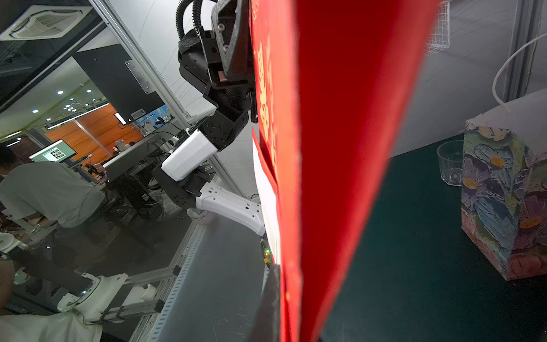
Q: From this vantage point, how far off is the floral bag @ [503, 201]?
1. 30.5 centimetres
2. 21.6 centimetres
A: 1
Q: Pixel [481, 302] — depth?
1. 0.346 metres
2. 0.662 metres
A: 1
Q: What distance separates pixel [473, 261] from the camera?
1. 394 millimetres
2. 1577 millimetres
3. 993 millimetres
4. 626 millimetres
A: 1
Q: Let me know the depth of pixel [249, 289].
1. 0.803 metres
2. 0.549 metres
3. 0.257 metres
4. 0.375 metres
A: 2
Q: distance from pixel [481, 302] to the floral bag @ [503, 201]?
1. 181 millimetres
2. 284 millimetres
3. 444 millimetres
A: 1
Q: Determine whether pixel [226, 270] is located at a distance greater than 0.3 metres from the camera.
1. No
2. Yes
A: 2
